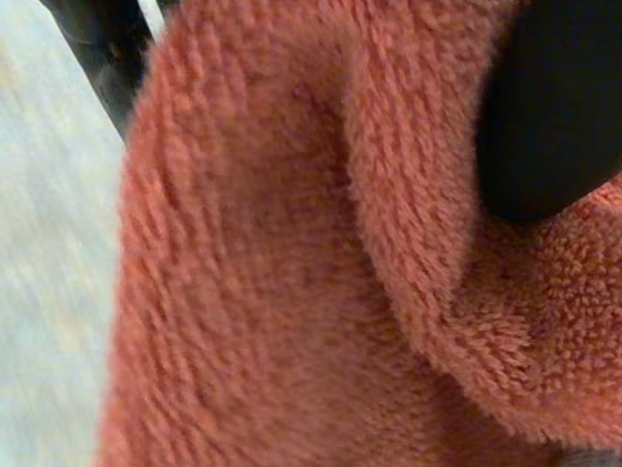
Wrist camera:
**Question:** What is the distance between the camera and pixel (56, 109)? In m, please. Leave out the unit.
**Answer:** 0.611

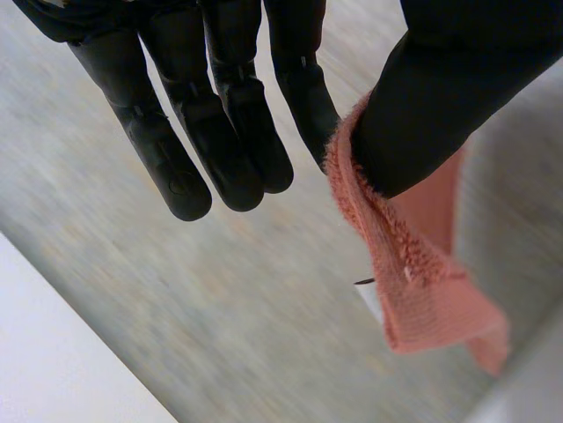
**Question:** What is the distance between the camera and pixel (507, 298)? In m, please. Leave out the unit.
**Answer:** 0.516

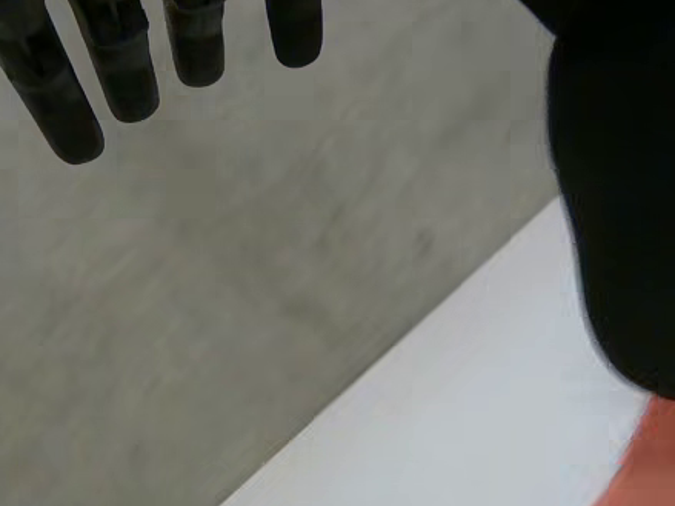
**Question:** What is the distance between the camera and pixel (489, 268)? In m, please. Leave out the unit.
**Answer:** 0.746

